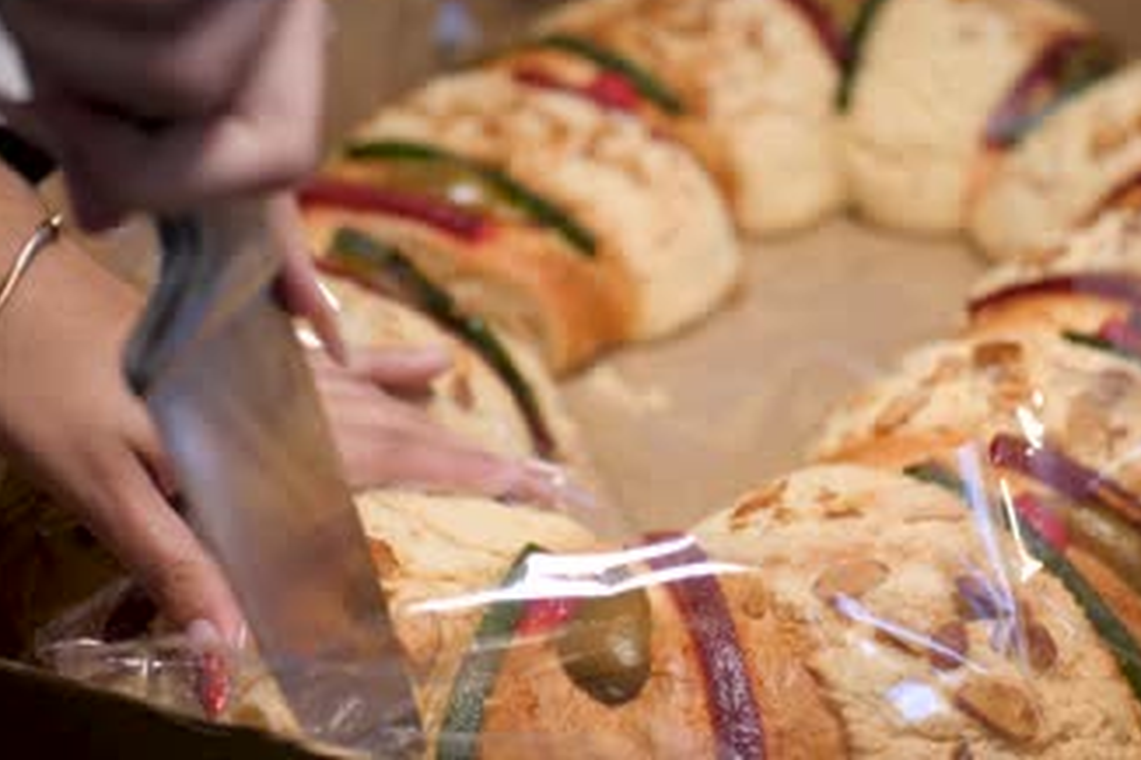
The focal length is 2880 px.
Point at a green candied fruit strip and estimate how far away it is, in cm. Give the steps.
Pixel: (481, 176)
Endpoints: (348, 141), (593, 236)
Size in the image = √((593 - 348)² + (236 - 141)²) = 263 px
Physical size ≈ 7.9 cm
Depth = focal length · physical size / size in the image = 2880 · 7.9 / 263 = 86.5 cm
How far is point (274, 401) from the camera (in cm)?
54.0
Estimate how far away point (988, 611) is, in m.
0.65
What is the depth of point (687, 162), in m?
0.91
